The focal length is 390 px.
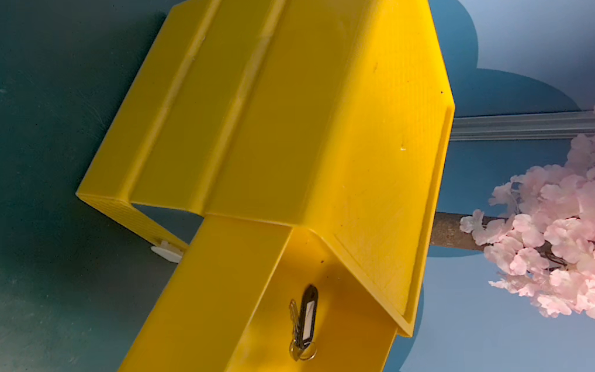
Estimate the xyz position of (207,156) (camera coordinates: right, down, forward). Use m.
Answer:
(-0.053, -0.016, 0.223)

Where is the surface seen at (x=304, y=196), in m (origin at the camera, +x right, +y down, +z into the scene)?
(0.001, 0.004, 0.183)

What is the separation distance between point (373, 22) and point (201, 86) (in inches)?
4.58

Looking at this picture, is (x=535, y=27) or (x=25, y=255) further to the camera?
(x=535, y=27)

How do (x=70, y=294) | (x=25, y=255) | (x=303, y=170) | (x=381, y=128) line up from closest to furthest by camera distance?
(x=303, y=170) < (x=381, y=128) < (x=25, y=255) < (x=70, y=294)

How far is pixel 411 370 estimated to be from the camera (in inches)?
32.00

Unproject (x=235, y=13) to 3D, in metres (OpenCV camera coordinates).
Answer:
(-0.047, -0.121, 0.284)

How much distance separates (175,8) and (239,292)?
0.276 meters

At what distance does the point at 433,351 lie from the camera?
0.806 metres

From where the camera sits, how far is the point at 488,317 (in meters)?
0.783

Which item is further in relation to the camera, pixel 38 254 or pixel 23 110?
pixel 38 254

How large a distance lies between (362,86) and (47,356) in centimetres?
30.1

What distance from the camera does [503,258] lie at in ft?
1.965

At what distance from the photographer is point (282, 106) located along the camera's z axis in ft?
0.711

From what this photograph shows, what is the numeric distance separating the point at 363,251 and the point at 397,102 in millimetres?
89

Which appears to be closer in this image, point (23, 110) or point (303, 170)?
point (303, 170)

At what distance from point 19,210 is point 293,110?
215 millimetres

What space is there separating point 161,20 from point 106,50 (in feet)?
0.232

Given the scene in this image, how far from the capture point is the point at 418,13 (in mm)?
276

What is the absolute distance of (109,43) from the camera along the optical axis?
1.016 ft

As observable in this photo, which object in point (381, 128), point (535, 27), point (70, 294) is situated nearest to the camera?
point (381, 128)

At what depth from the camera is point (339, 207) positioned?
0.199 m

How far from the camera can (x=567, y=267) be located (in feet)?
1.920
